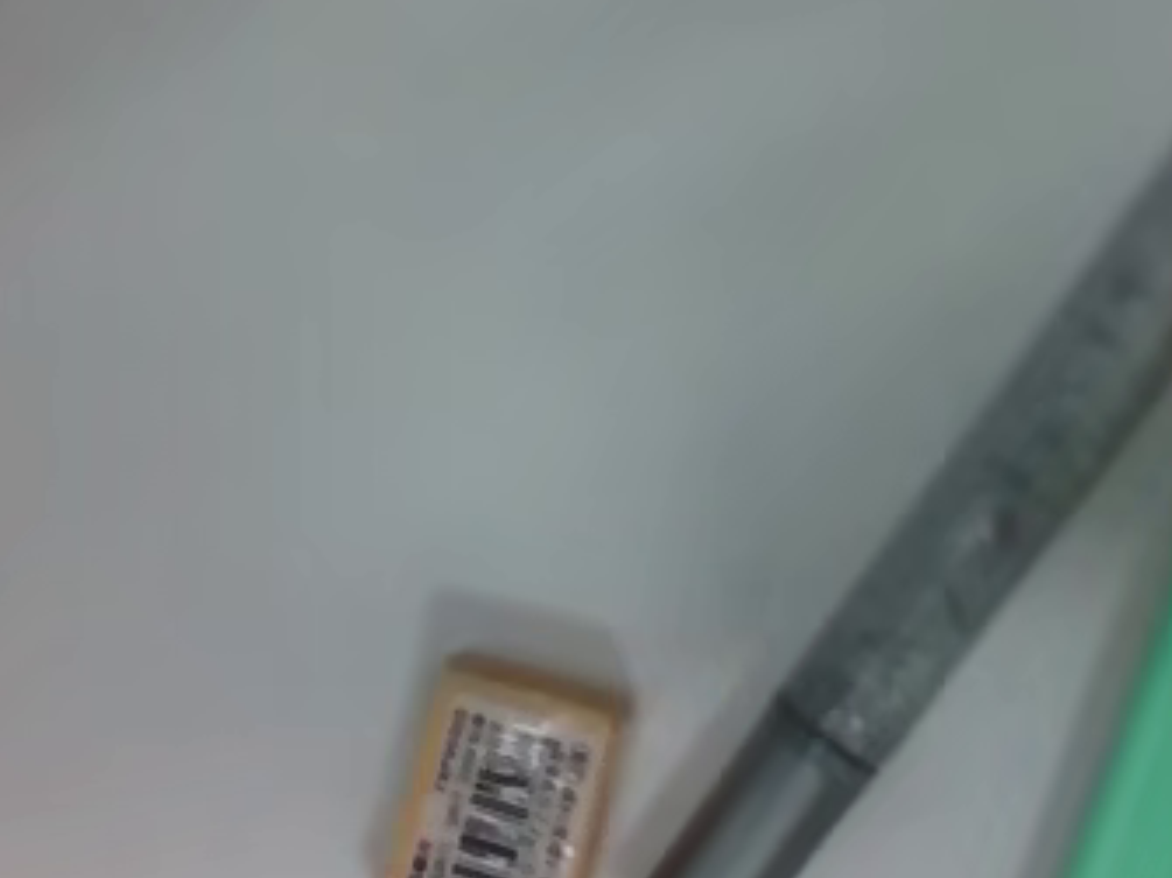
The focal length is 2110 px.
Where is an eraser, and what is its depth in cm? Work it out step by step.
Position in the image: (498, 830)
Endpoints: (402, 800), (594, 853)
Size in the image = √((594 − 402)² + (853 − 800)²) = 199 px
Physical size ≈ 2.2 cm
Distance = focal length × physical size ÷ size in the image = 2110 × 2.2 ÷ 199 = 23.3 cm
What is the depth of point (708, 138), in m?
0.245
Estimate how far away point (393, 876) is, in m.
0.231
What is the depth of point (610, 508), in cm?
24.2
